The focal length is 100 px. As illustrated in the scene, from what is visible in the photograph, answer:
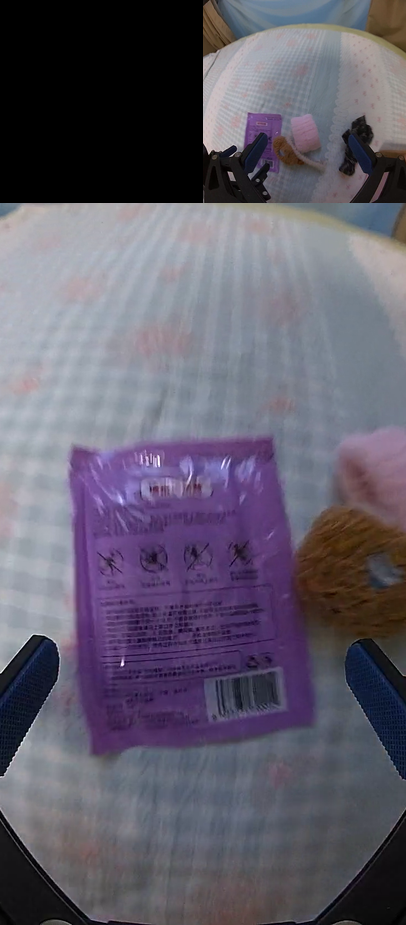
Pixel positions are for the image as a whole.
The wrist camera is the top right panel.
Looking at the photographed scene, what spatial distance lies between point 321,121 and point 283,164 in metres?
0.13

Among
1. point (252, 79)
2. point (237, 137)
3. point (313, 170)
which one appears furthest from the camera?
point (252, 79)

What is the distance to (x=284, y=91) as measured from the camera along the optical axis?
0.24m

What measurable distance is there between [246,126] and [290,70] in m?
0.20

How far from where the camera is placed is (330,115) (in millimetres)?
198

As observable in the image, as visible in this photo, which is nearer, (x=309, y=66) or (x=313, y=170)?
(x=313, y=170)

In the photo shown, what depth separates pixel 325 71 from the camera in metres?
0.24

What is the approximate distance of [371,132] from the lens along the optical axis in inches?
5.86

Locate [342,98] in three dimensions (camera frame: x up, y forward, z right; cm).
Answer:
(0.8, 20.8, 8.6)

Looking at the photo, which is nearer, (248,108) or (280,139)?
(280,139)

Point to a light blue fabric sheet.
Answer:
(291, 12)

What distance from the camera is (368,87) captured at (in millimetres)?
207

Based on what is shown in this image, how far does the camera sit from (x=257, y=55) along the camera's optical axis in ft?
1.05

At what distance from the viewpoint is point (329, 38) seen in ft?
0.98

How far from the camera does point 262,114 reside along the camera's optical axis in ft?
0.73

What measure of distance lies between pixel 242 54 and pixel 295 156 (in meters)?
0.48

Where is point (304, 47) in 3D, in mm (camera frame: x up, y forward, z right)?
(187, 292, 0)

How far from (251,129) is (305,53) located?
0.883 feet
